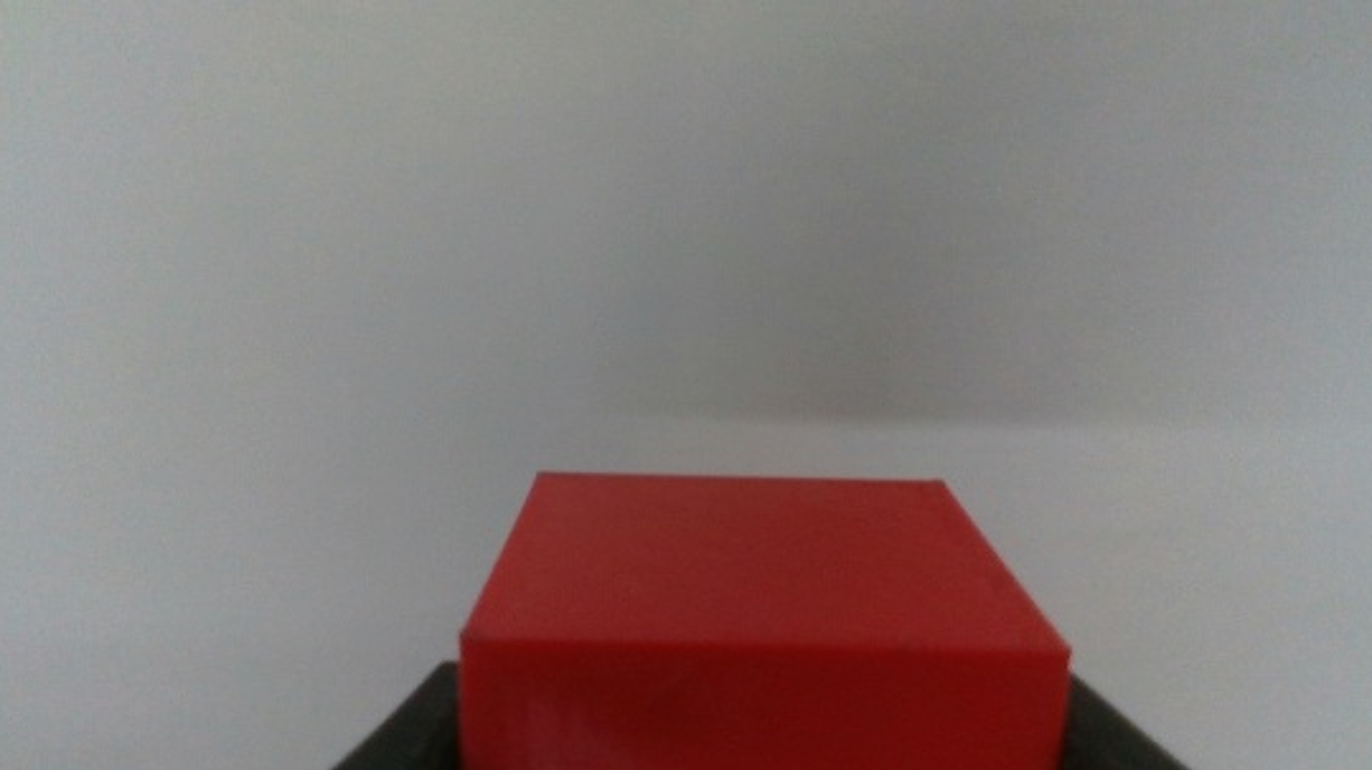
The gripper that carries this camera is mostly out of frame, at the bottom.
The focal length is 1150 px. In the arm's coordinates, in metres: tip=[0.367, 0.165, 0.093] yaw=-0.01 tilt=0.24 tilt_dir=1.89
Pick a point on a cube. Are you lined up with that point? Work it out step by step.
Cube: at (760, 687)
Where the gripper would land: (742, 761)
Offset right in the picture ≈ 0.002 m
Offset up in the picture ≈ 0.012 m
Picture right, in the arm's axes = (cos(yaw), sin(yaw)) = (cos(-0.01), sin(-0.01)) = (1.000, -0.010)
Picture up, in the arm's axes = (-sin(yaw), cos(yaw)) = (0.010, 1.000)
Move = offset right * picture right + offset up * picture up = 0.002 * (1.000, -0.010) + 0.012 * (0.010, 1.000) = (0.002, 0.012) m
Target = tip + move = (0.367, 0.165) + (0.002, 0.012) = (0.369, 0.177) m
Distance to move = sqrt(0.002^2 + 0.012^2) = 0.012 m
Lined up (within 0.02 m)? 0.012 < 0.02, so yes
